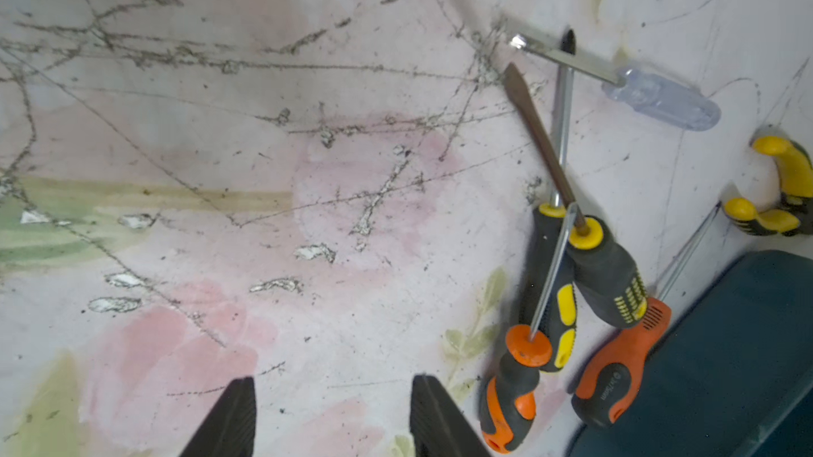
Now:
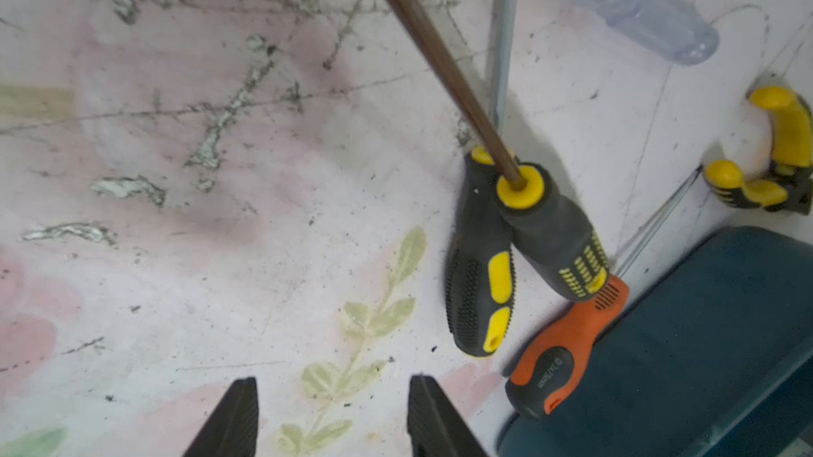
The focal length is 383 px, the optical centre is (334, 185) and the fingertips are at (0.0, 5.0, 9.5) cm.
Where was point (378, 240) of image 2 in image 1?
[470, 279]
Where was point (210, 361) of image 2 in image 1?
[350, 380]
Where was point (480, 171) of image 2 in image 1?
[549, 222]
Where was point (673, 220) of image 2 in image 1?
[702, 249]
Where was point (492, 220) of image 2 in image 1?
[560, 259]
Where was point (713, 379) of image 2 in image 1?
[754, 384]
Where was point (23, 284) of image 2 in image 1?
[244, 323]
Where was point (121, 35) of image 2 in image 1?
[323, 155]
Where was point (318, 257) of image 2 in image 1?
[429, 295]
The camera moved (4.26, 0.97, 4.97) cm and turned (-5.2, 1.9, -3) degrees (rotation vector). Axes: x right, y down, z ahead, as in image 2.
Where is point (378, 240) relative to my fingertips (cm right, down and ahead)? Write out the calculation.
In image 1: (470, 279)
Lens distortion: small
With the camera's turn undone = (470, 279) rotated by (5.2, -1.9, 3) degrees = (449, 248)
Parallax in x = 449 - 378 = 71 px
Pixels from centre = 449 - 334 = 115 px
Depth = (focal length · move right - pixels from centre · move ahead) / parallax = (383 · 4.26 - 115 · 4.97) / 71 = (1631.58 - 571.55) / 71 = 1060.03 / 71 = 14.9 cm
Right of the camera = (x - centre x) · depth / focal length = (378 - 334) · 14.9 / 383 = 1.7 cm
Down from the camera = (y - centre y) · depth / focal length = (240 - 185) · 14.9 / 383 = 2.1 cm
Offset = (right, down, depth) - fingertips = (1.7, 2.1, 14.9) - (0.0, 5.0, 9.5) = (1.7, -2.9, 5.4) cm
Between the fingers? no
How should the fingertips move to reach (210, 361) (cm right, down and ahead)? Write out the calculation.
In image 1: (350, 380)
Lens distortion: small
With the camera's turn undone = (350, 380) rotated by (5.2, -1.9, 3) degrees = (328, 338)
Parallax in x = 328 - 210 = 118 px
Pixels from centre = 328 - 334 = -6 px
Depth = (focal length · move right - pixels from centre · move ahead) / parallax = (383 · 4.26 - (-6) · 4.97) / 118 = (1631.58 - (-29.82)) / 118 = 1661.4 / 118 = 14.1 cm
Right of the camera ≈ -4.6 cm
Down from the camera ≈ 6.1 cm
Offset = (right, down, depth) - fingertips = (-4.6, 6.1, 14.1) - (0.0, 5.0, 9.5) = (-4.6, 1.1, 4.6) cm
Between the fingers? no
